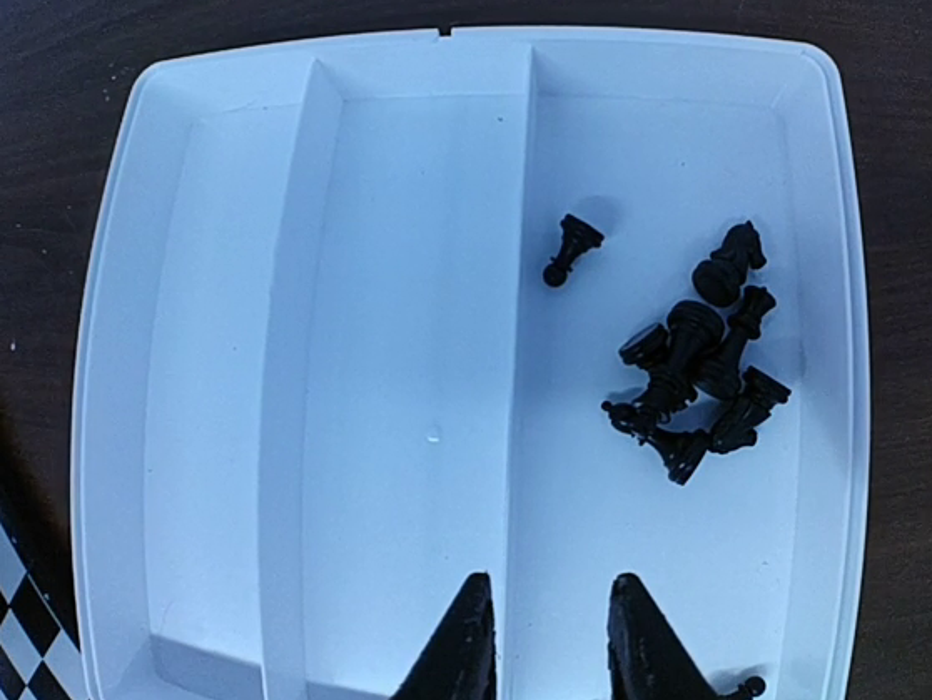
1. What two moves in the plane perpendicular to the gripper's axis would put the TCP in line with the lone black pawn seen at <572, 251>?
The alignment correction needed for the lone black pawn seen at <572, 251> in the end effector's frame is 8 mm right and 25 mm up.
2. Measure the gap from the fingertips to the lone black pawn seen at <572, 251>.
About 120 mm from the lone black pawn seen at <572, 251>.
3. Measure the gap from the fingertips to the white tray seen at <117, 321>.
About 193 mm from the white tray seen at <117, 321>.
